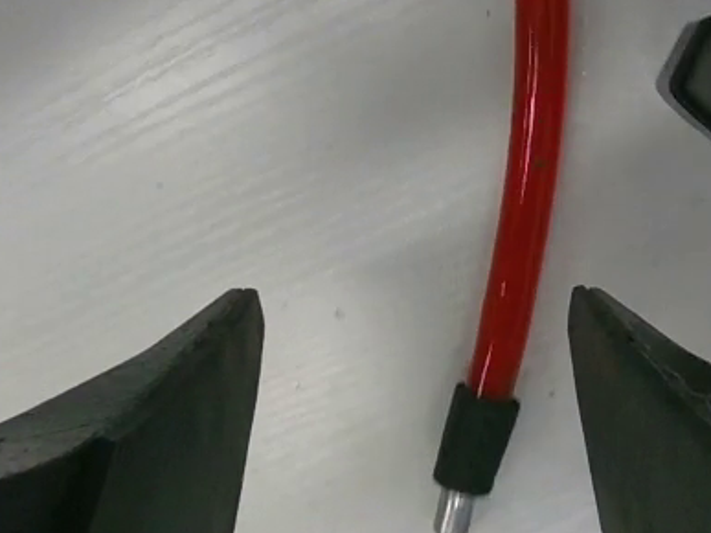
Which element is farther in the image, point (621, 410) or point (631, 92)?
point (631, 92)

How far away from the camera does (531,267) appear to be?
0.195m

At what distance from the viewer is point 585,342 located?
0.434 feet

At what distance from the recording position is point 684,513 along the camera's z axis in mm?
84

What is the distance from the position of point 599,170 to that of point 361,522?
0.117m

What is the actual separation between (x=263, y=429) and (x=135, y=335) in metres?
0.043

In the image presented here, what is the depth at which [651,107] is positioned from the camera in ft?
0.616

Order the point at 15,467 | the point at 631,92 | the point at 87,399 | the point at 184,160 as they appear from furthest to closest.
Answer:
the point at 184,160
the point at 631,92
the point at 87,399
the point at 15,467

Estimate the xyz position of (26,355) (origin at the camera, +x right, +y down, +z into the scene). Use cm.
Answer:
(-8.9, 2.4, 22.8)

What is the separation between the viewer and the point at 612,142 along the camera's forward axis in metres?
0.191

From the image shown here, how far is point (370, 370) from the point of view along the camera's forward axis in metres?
0.215

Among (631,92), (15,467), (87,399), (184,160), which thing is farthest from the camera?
(184,160)

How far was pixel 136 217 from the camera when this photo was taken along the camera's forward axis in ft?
0.700

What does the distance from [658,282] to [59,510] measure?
16.5 cm

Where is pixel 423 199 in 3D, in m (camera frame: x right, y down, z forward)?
(0.018, -0.017, 0.201)

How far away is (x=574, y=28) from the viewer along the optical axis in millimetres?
186

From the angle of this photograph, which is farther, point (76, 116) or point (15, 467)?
point (76, 116)

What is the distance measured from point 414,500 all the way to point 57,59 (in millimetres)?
150

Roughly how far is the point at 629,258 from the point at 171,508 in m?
0.138

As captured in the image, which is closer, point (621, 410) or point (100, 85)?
point (621, 410)

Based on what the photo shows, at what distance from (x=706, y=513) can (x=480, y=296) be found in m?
0.129

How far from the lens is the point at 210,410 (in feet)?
0.375

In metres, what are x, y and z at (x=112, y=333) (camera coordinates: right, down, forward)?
(-0.065, 0.018, 0.222)
